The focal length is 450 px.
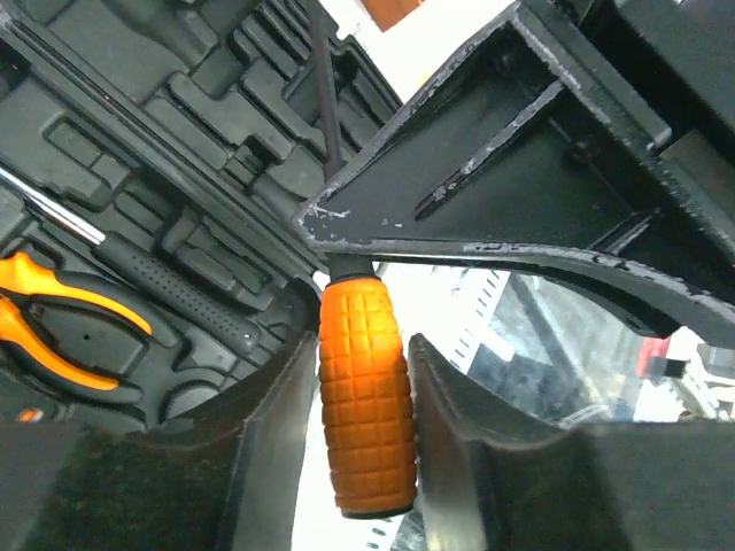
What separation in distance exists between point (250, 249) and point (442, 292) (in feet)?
0.62

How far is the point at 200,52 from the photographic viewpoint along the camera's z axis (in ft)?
0.88

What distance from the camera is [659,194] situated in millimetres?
103

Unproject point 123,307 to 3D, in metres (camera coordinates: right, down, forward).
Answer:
(-0.130, 0.013, 0.234)

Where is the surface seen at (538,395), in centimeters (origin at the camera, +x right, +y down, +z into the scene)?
(18.1, 12.3, 48.1)

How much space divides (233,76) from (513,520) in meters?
0.29

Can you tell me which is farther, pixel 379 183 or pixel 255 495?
pixel 379 183

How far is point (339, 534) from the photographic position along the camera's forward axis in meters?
0.34

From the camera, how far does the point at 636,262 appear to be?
0.363 ft

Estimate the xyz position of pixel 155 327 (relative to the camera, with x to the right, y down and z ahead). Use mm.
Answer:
(-119, 25, 245)

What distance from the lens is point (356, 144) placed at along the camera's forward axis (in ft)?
1.05

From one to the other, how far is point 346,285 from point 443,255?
0.03 meters

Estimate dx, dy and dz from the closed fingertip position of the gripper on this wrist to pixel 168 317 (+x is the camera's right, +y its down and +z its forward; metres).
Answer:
(-0.113, 0.002, 0.106)

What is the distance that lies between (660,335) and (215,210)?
0.748 feet

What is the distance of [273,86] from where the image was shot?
11.19 inches

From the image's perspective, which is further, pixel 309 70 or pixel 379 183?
pixel 309 70

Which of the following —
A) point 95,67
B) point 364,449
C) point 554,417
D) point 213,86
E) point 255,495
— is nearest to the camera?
point 255,495

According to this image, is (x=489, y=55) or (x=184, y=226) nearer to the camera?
(x=489, y=55)

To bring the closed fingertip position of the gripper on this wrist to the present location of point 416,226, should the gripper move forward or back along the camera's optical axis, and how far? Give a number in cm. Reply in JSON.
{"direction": "back", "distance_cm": 2.4}

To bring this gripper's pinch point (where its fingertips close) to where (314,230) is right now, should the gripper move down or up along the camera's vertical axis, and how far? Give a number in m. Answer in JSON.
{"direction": "up", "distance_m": 0.034}

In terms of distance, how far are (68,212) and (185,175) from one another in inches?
2.43

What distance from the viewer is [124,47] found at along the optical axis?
0.24 m

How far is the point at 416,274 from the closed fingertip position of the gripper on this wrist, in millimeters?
240

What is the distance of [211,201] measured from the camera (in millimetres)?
263

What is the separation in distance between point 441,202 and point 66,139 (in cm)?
20.9

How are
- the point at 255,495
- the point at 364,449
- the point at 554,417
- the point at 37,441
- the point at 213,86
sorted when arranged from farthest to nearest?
the point at 554,417, the point at 213,86, the point at 364,449, the point at 255,495, the point at 37,441

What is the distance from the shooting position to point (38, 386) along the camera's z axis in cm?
21.5
